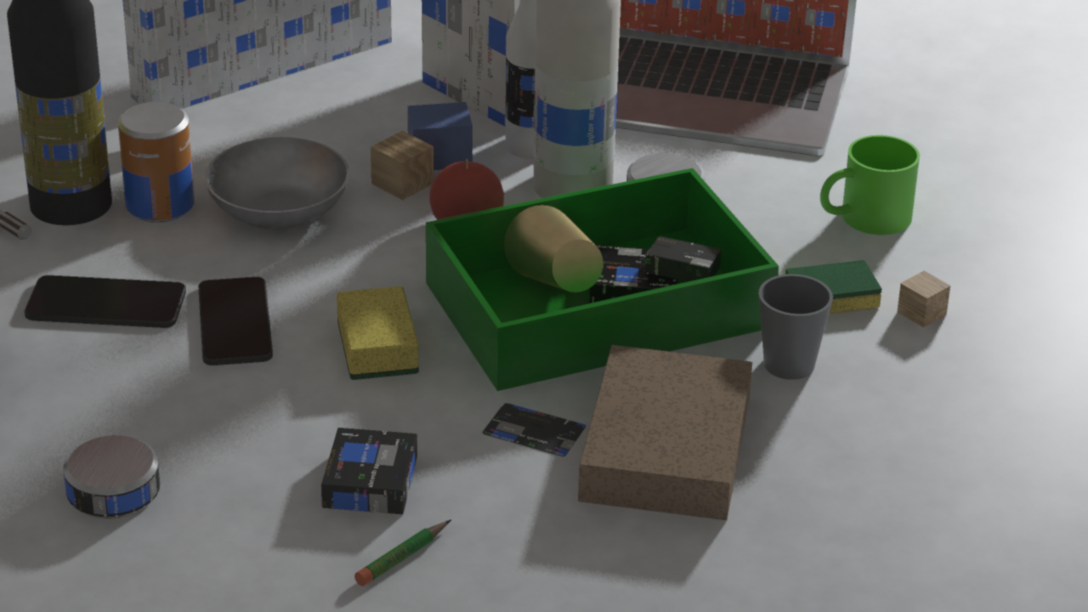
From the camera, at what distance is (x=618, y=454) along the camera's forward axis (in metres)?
2.214

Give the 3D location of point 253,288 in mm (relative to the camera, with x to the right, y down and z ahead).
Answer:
(-296, -18, 2486)

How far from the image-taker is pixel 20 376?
236.9 centimetres

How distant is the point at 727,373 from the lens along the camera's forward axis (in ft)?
7.610

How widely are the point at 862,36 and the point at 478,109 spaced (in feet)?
1.658

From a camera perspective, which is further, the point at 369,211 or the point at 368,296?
the point at 369,211

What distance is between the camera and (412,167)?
263.5cm

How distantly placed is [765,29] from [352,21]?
49.0 cm

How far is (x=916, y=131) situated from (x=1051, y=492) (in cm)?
65.6

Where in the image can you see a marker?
[398, 554]

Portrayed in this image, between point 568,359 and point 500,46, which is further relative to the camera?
point 500,46

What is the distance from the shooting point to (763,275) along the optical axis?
2.416 m

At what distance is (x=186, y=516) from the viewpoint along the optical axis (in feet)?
7.212

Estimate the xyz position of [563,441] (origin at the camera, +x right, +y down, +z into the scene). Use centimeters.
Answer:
(1.9, 12.8, 229.8)

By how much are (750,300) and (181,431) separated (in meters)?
0.576

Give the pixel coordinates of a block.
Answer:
[923, 298]

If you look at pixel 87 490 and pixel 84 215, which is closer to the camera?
pixel 87 490

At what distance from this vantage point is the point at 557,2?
2.514 metres

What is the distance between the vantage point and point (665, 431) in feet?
7.360
